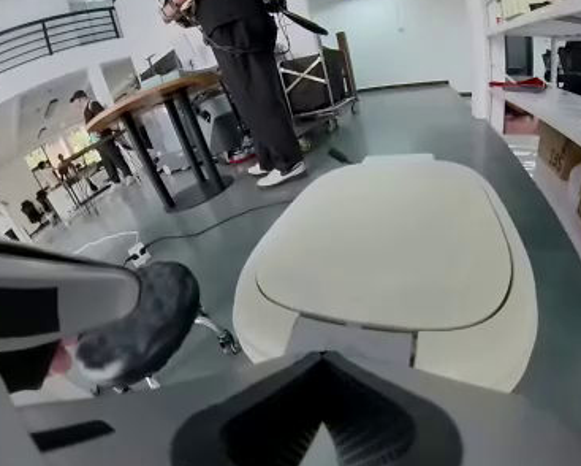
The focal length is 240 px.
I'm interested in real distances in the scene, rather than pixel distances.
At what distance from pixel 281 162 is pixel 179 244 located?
0.714m

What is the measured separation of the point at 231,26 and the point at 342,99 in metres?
1.856

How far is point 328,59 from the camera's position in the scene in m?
2.027

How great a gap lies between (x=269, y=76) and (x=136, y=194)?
2296mm

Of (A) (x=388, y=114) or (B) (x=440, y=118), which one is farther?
(A) (x=388, y=114)

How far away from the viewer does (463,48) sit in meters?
3.000

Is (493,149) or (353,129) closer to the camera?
(493,149)

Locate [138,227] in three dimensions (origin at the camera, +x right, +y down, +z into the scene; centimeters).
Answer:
(-110.8, -4.3, 163.1)

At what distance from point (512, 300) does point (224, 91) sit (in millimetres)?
2248

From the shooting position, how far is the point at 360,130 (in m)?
1.972

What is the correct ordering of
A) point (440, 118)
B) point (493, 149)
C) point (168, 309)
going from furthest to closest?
1. point (440, 118)
2. point (493, 149)
3. point (168, 309)

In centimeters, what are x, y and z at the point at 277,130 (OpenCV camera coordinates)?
(-7.6, -55.5, 125.8)

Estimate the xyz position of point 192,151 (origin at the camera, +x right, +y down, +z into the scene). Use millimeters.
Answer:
(-790, -646, 1831)

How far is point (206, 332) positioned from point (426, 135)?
175.5 centimetres

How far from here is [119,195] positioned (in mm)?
2951

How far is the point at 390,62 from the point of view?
12.588 feet

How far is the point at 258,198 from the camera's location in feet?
4.432

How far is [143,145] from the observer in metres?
1.430

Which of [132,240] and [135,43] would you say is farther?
[135,43]

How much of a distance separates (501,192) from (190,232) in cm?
148.5

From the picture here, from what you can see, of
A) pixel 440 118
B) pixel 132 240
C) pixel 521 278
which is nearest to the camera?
pixel 521 278

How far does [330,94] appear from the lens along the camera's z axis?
7.084 ft

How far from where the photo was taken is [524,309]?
0.296ft
